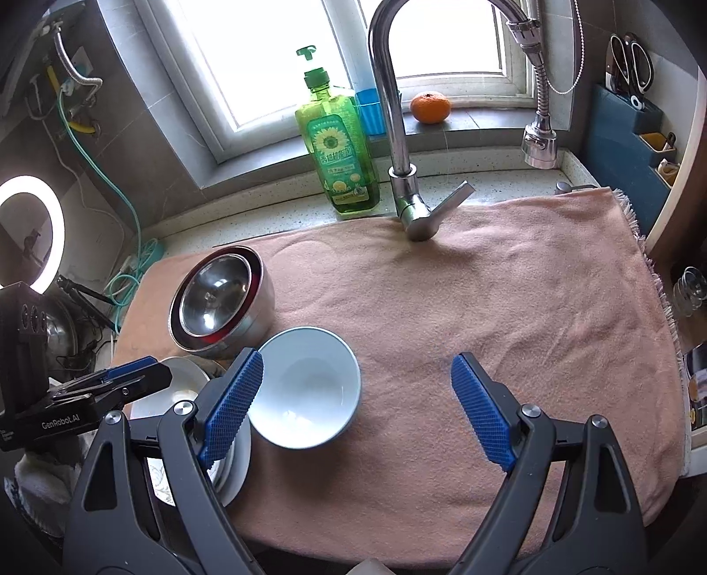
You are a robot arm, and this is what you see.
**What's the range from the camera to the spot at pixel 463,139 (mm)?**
412 millimeters

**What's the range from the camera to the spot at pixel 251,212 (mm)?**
549 millimeters

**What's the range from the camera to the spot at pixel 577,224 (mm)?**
282 millimeters

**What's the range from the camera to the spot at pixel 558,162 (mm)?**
390 millimeters

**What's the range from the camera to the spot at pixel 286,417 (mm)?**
229 millimeters

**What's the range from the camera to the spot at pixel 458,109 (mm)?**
451 millimeters

